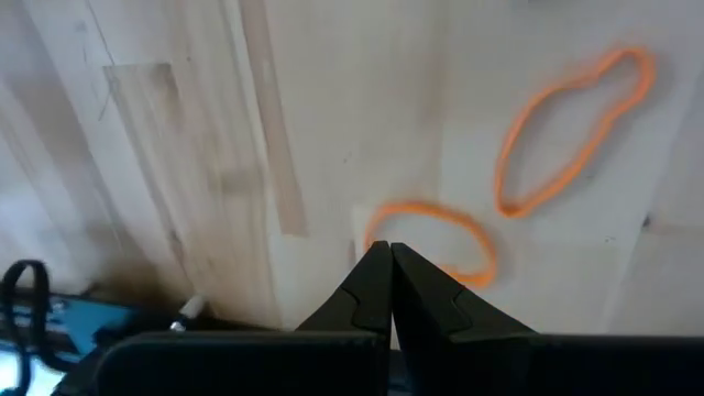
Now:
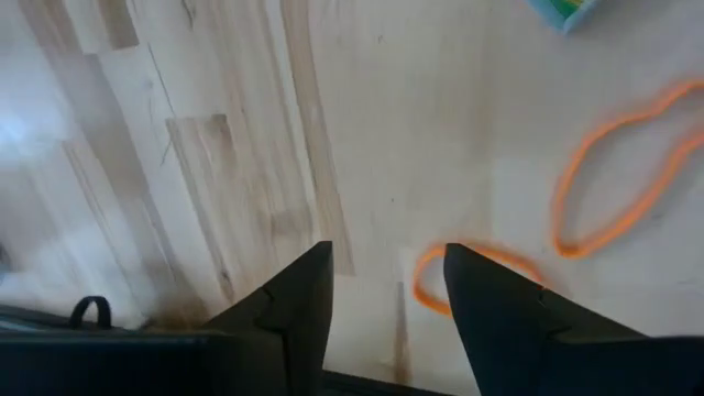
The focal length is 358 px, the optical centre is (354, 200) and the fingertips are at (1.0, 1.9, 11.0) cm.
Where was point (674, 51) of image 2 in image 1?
[615, 15]
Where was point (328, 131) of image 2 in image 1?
[280, 86]
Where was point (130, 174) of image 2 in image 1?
[64, 127]
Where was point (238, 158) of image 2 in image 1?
[185, 113]
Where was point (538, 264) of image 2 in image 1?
[482, 223]
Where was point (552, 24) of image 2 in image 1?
out of view
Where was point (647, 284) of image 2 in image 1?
[577, 241]
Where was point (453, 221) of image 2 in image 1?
[404, 181]
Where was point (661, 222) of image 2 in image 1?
[593, 183]
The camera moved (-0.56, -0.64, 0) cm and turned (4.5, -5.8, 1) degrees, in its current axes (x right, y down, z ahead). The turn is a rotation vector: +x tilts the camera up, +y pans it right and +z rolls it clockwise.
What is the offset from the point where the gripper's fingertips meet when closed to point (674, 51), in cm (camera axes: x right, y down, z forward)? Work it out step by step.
Same point in image 1: (615, 15)
Lens distortion: small
Without the rotation = (615, 15) rotated by (-4.5, 5.8, -1) degrees = (660, 31)
Parallax in y = 31 - 51 = -20 px
Pixels from centre = 31 - 200 = -169 px
Depth = (focal length * move down - pixels from centre * move ahead) / parallax = (358 * (-0.64) - (-169) * 0) / (-20) = (-229.12 - 0) / (-20) = -229.12 / (-20) = 11.5 cm
Right of the camera ~ 10.5 cm
Down from the camera ~ -4.8 cm
Offset = (right, down, depth) - fingertips = (10.5, -4.8, 11.5) - (1.0, 1.9, 11.0) = (9.5, -6.7, 0.5) cm
Between the fingers? no
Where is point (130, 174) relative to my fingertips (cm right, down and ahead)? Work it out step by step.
Same point in image 1: (64, 127)
Lens distortion: small
Without the rotation = (64, 127) rotated by (-4.5, 5.8, -1) degrees = (122, 164)
Parallax in y = 164 - 174 = -10 px
Pixels from centre = 164 - 200 = -36 px
Depth = (focal length * move down - pixels from centre * move ahead) / parallax = (358 * (-0.64) - (-36) * 0) / (-10) = (-229.12 - 0) / (-10) = -229.12 / (-10) = 22.9 cm
Right of the camera ~ -14.5 cm
Down from the camera ~ -1.7 cm
Offset = (right, down, depth) - fingertips = (-14.5, -1.7, 22.9) - (1.0, 1.9, 11.0) = (-15.5, -3.6, 11.9) cm
Between the fingers? no
